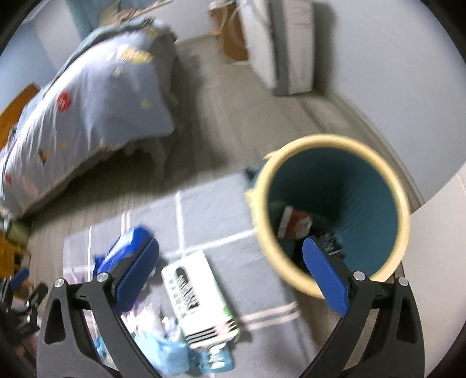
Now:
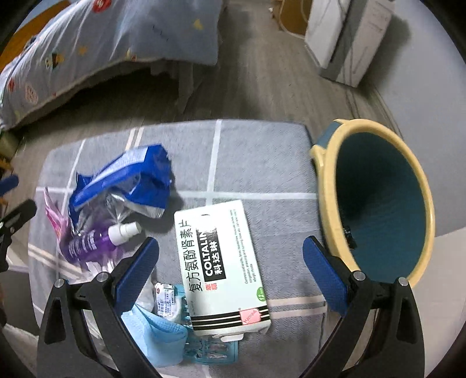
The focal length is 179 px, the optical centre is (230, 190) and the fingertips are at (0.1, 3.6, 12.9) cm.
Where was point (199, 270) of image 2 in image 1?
[183, 303]
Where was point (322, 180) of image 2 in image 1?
[255, 216]
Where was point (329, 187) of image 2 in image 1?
[260, 222]
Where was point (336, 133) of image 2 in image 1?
[263, 171]
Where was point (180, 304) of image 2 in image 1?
[179, 330]
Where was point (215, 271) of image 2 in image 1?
[193, 301]
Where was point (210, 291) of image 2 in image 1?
[191, 316]
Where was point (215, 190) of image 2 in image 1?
[186, 246]
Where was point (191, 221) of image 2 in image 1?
[172, 272]
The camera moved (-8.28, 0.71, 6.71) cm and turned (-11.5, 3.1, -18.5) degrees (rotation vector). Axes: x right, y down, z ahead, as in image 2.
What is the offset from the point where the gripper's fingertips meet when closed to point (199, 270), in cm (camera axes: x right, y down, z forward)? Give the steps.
Match in image 1: (183, 303)
Lens distortion: too large to triangulate
Depth by eye ≈ 15.0 cm
Right of the camera ≈ -2.8 cm
Down from the camera ≈ 7.3 cm
Offset = (right, down, depth) − fingertips = (-2.8, 7.3, 15.0) − (0.1, 3.6, 12.9) = (-2.9, 3.7, 2.1) cm
Would the fingertips close on that exact spot? no
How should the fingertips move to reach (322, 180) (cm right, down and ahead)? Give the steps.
Match in image 1: (255, 216)
Lens distortion: too large to triangulate
Depth by eye ≈ 16.9 cm
Right of the camera ≈ 9.6 cm
Down from the camera ≈ -1.0 cm
Offset = (right, down, depth) − fingertips = (9.6, -1.0, 16.9) − (0.1, 3.6, 12.9) = (9.5, -4.6, 4.0) cm
Would the fingertips close on that exact spot? no
